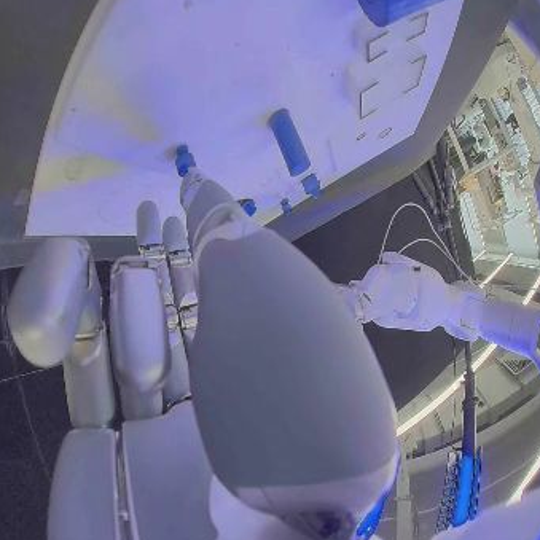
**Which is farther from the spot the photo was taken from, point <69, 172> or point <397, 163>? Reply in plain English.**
For point <69, 172> versus point <397, 163>, the deeper object is point <397, 163>.

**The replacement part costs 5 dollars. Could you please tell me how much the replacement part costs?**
The replacement part costs 5 dollars.

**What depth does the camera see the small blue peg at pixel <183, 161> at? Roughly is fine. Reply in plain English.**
The estimated depth of the small blue peg at pixel <183, 161> from the camera is 5 in.

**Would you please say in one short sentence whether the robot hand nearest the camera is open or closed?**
The hand looks open, with its fingers extended.

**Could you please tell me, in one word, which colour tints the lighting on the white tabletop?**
Purple

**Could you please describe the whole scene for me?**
A grey robotic hand reaches towards a pale tabletop that holds several blue objects and has some dark outlines marked on it. Another robotic arm is visible on the right, with a brightly lit indoor space beyond it.

